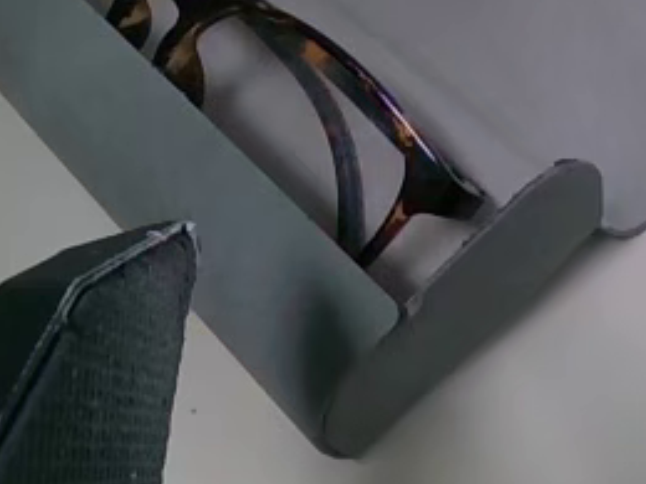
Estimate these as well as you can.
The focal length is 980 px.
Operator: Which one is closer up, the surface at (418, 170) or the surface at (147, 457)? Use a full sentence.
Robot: Of the surface at (418, 170) and the surface at (147, 457), the one in front from the camera's view is the surface at (147, 457).
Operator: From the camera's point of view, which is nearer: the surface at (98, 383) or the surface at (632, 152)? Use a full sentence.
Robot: Comparing how far the surface at (98, 383) and the surface at (632, 152) are from the camera, the nearer is the surface at (98, 383).
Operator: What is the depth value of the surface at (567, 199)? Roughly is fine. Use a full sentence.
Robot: The camera is separated from the surface at (567, 199) by 154 mm.
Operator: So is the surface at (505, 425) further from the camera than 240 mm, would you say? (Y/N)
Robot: N
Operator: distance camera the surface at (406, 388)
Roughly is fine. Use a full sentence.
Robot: The surface at (406, 388) appears at a camera distance of 152 mm.
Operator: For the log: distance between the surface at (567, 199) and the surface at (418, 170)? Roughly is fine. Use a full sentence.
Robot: The real-world distance between the surface at (567, 199) and the surface at (418, 170) is approximately 30 mm.
